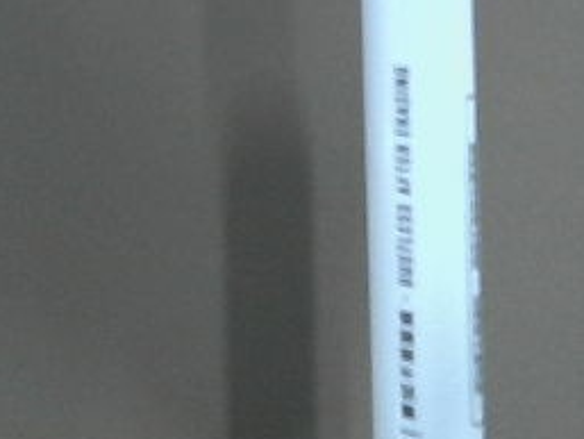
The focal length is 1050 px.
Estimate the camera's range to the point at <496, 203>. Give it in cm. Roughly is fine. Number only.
20

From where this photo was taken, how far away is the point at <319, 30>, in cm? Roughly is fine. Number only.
20

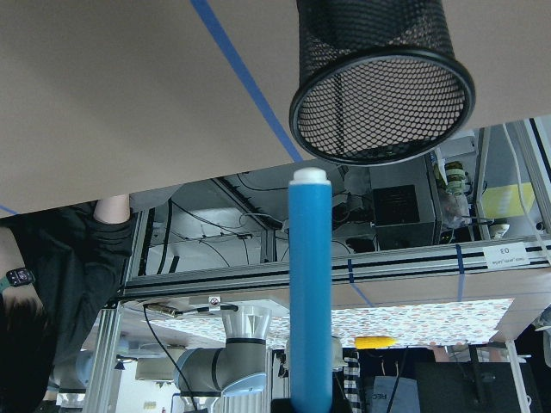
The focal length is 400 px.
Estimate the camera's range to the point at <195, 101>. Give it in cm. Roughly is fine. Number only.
35

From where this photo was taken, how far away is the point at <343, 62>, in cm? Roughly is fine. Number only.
17

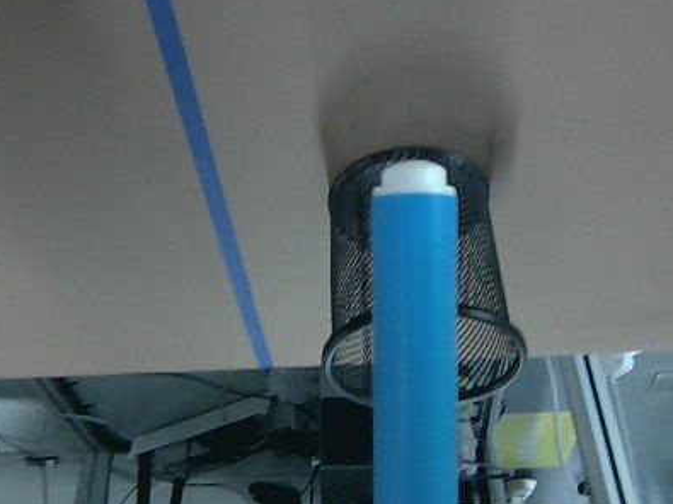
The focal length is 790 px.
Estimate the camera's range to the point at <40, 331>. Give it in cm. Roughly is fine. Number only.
54

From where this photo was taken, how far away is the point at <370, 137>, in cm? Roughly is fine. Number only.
38

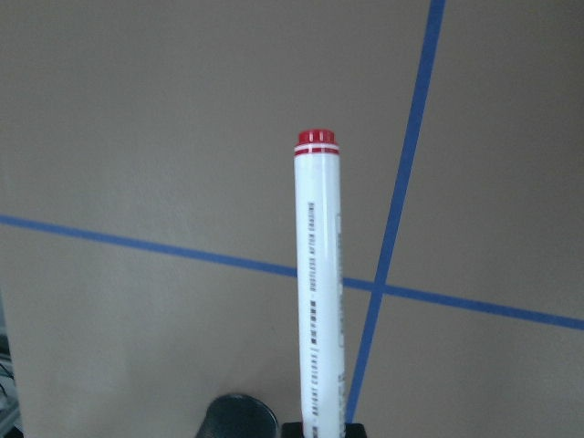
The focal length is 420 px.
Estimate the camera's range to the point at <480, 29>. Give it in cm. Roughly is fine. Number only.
31

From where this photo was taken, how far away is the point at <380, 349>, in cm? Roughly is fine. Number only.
41

